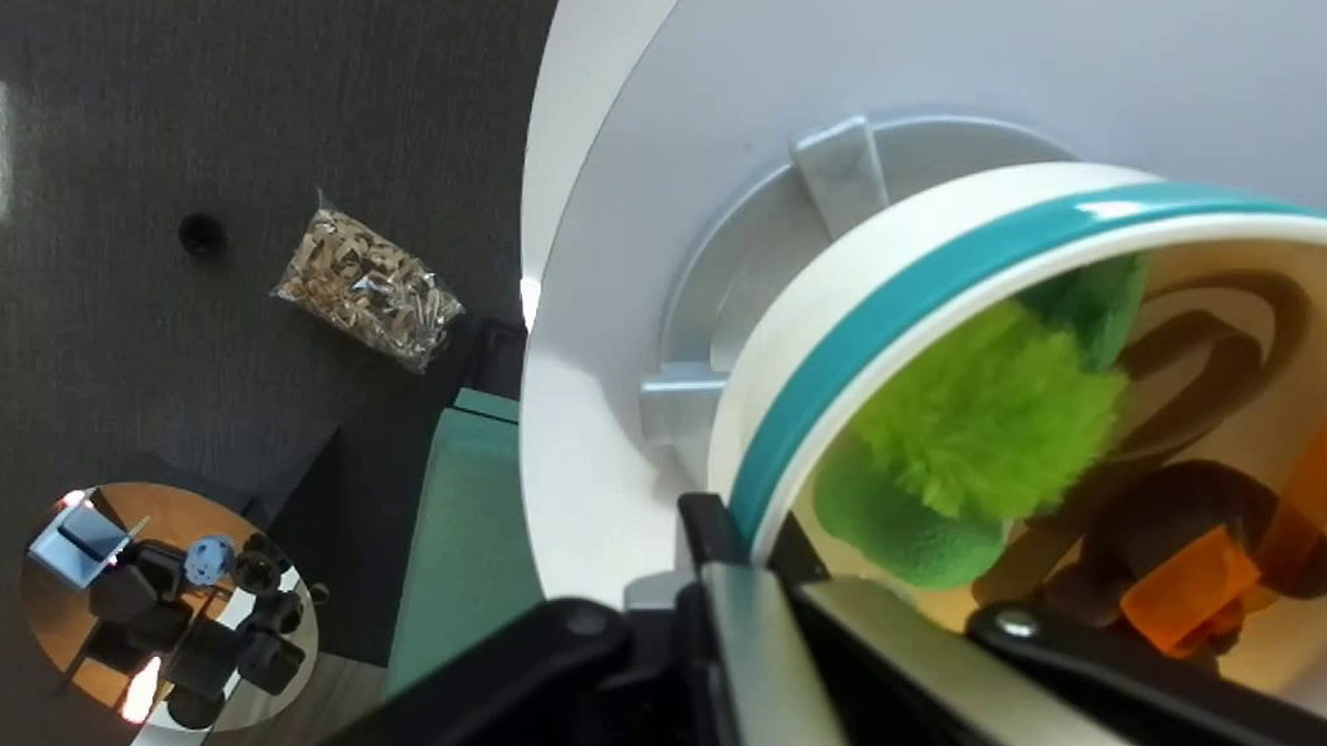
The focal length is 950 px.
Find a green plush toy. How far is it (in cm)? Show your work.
Location: (965, 450)
Edge pixels: (858, 550), (1143, 280)
Span in the image = √((1143 − 858)² + (550 − 280)²) = 393 px
True span ≈ 6.9 cm
Distance from the camera = focal length × true span ÷ span in the image = 950 × 6.9 ÷ 393 = 16.7 cm
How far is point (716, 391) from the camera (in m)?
0.250
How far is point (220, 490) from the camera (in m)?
1.787
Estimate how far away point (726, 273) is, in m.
0.251
